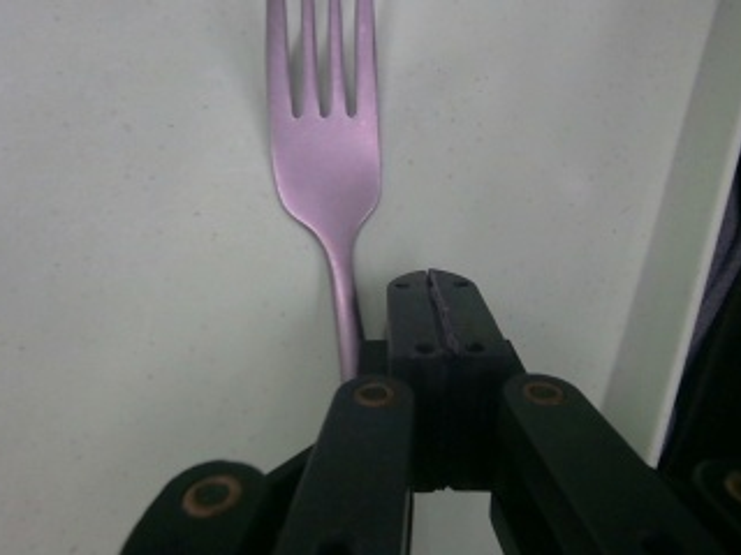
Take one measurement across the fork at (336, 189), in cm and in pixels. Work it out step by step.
True span ≈ 2.3 cm
Edges: (278, 192), (380, 187)
Span in pixels = √((380 - 278)² + (192 - 187)²) = 102 px
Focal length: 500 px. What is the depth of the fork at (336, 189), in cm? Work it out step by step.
Distance = focal length × true span / span in pixels = 500 × 2.3 / 102 = 11.3 cm
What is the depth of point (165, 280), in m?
0.102
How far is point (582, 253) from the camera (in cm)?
12.5
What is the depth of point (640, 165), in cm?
13.2
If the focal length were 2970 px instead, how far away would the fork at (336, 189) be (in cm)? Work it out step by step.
Distance = focal length × true span / span in pixels = 2970 × 2.3 / 102 = 67.0 cm
